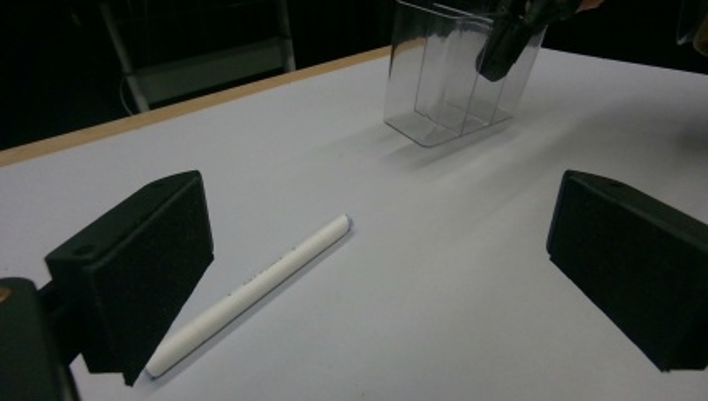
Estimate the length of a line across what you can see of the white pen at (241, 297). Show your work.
Physical span ≈ 14.4 cm
Endpoints: (146, 370), (348, 216)
Apparent span = sqrt((348 - 146)^2 + (370 - 216)^2) = 254 px
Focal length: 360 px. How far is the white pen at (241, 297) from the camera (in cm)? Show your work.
Distance from the camera = focal length * physical span / apparent span = 360 * 14.4 / 254 = 20.4 cm
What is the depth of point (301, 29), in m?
2.402
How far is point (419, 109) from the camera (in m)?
0.329
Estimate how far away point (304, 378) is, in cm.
17.7
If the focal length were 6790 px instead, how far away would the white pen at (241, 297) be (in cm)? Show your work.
Distance from the camera = focal length * physical span / apparent span = 6790 * 14.4 / 254 = 384.9 cm
